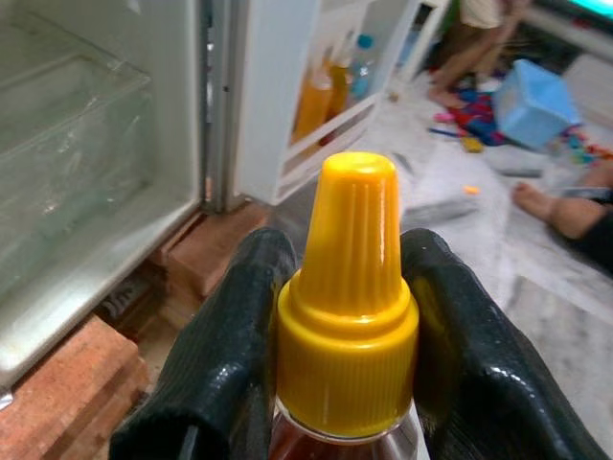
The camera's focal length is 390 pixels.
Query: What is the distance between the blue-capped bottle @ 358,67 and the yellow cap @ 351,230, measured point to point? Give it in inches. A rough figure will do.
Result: 29 in
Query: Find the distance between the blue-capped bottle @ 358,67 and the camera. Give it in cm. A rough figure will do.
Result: 72 cm
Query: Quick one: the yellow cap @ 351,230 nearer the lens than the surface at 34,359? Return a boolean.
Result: true
